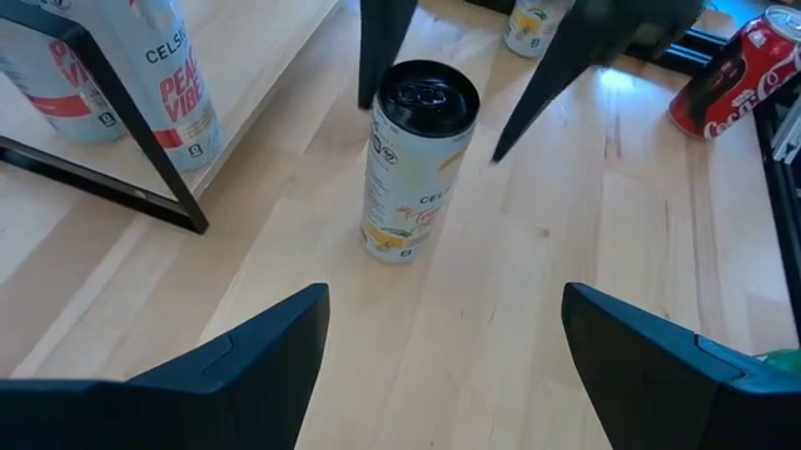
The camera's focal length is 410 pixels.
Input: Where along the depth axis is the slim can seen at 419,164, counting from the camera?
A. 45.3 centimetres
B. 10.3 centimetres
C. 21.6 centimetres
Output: C
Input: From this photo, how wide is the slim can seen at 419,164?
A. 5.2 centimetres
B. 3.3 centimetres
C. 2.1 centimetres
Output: A
